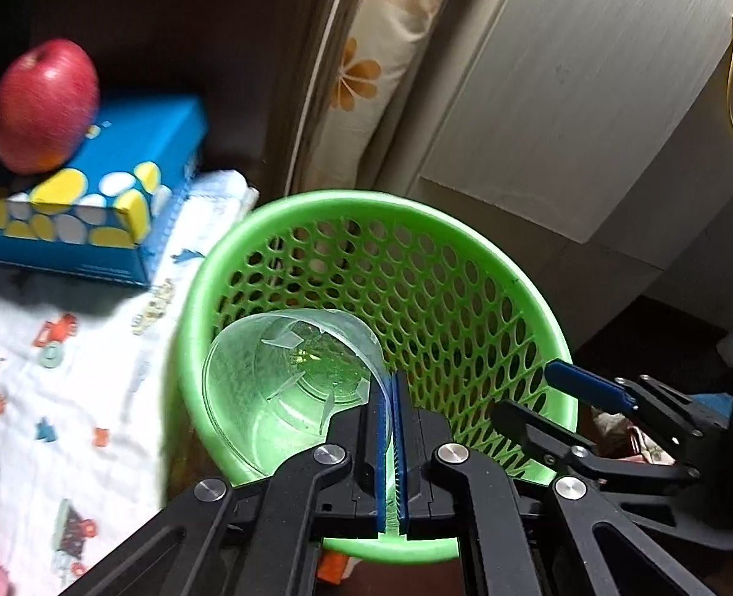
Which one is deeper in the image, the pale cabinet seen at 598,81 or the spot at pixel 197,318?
pale cabinet seen at 598,81
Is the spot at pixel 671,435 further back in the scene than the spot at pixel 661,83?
no
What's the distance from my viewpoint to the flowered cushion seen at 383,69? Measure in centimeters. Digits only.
52
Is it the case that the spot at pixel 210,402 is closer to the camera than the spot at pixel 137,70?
yes
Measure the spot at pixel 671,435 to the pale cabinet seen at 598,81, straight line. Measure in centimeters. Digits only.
50
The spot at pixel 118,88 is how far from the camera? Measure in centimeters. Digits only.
25
